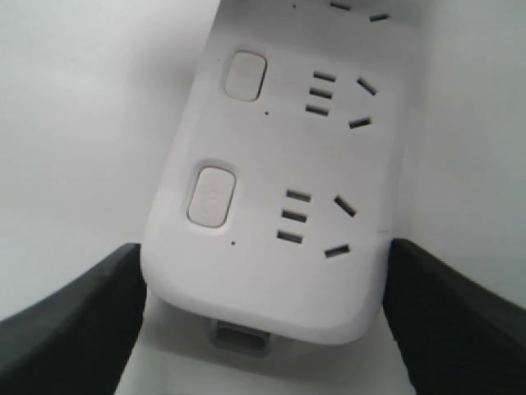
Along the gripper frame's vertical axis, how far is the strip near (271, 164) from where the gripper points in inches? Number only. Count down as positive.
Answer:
-1.4
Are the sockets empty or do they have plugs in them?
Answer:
Empty, with no plugs in them
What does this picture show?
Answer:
A white power strip with slotted sockets and buttons lies on a pale surface, with dark gripper fingers at the lower left and right.
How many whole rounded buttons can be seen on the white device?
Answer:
Two
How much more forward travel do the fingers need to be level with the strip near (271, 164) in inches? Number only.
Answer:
0.3
